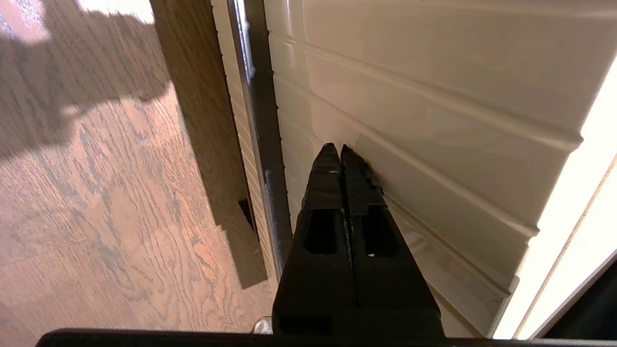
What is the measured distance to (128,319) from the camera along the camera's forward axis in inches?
21.46

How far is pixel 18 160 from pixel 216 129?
23.1 cm

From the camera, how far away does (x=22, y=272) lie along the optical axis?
1.362 feet

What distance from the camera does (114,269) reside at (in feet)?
1.592

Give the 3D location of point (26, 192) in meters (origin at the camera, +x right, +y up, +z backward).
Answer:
(-0.347, -0.021, -0.377)

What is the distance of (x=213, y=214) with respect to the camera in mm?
533

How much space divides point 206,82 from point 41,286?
369 millimetres

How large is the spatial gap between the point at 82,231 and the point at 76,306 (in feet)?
0.458

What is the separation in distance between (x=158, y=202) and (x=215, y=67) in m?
0.218

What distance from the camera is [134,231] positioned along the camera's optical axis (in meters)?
0.473

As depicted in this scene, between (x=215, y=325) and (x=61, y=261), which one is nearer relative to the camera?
(x=61, y=261)

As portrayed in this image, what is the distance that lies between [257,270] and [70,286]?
1.022 ft

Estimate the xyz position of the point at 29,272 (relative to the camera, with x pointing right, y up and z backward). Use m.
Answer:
(-0.382, -0.131, -0.420)

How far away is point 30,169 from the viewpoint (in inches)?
14.54

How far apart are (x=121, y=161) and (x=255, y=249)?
0.300 meters

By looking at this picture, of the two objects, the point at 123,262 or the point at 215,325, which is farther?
the point at 215,325

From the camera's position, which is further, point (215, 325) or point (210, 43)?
point (215, 325)

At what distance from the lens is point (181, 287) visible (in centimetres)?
57.3

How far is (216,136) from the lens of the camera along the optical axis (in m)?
0.469

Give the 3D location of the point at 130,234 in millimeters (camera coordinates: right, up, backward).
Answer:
(-275, -91, -473)

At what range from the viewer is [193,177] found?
482 mm
